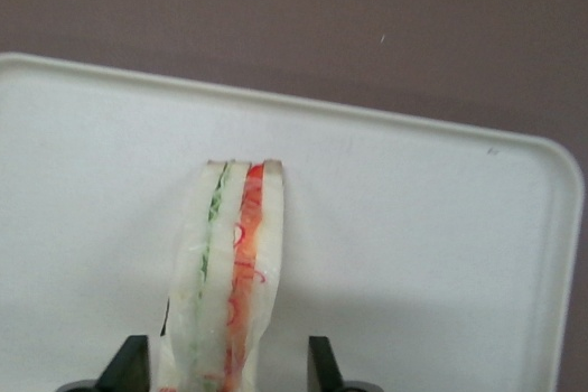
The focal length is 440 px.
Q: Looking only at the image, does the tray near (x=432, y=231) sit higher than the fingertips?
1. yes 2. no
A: 1.
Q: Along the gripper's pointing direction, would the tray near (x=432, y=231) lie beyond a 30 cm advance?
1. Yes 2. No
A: 2.
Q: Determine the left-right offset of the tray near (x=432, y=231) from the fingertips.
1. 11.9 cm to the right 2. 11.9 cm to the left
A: 1.
